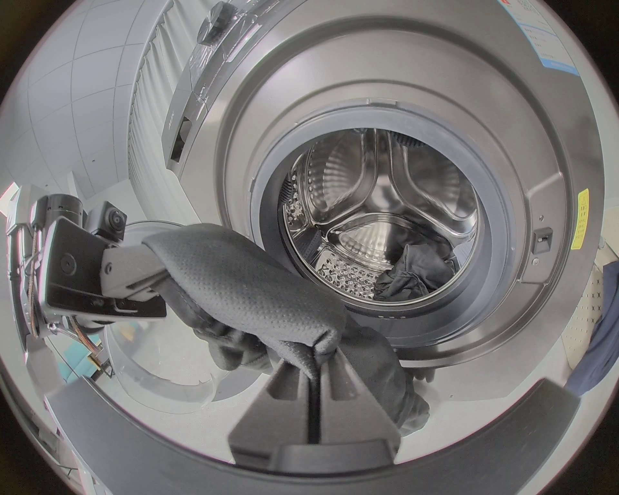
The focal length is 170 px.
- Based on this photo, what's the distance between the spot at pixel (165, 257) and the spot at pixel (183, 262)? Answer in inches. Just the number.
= 0.5
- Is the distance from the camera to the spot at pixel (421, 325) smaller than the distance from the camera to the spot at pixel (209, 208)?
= Yes.
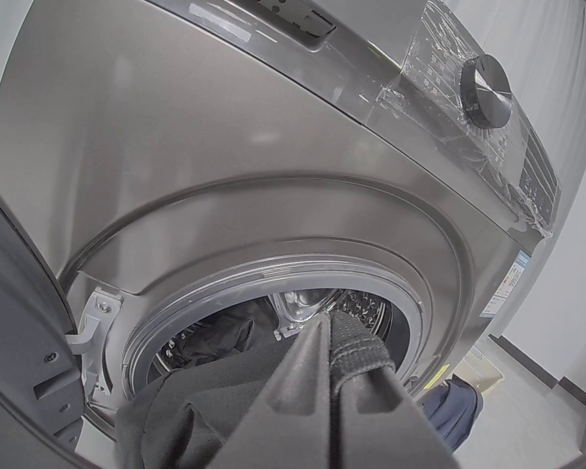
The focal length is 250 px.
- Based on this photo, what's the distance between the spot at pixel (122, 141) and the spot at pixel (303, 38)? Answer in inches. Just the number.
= 4.4
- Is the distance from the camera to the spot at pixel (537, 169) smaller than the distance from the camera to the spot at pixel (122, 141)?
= No.
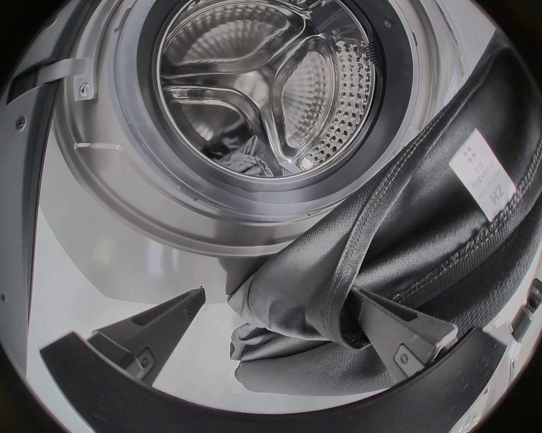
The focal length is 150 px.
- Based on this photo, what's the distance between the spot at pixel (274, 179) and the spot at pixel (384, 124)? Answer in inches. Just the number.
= 7.6
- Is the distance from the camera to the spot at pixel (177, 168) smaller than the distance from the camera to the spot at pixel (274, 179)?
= Yes.
